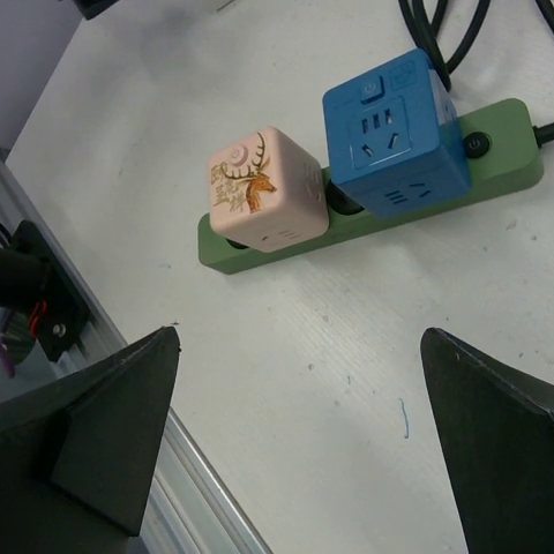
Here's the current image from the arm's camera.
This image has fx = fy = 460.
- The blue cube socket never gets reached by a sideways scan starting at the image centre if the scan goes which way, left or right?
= left
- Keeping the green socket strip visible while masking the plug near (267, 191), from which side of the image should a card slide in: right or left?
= left
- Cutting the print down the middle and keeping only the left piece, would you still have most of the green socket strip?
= no
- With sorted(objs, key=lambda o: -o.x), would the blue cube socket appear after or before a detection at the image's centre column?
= before
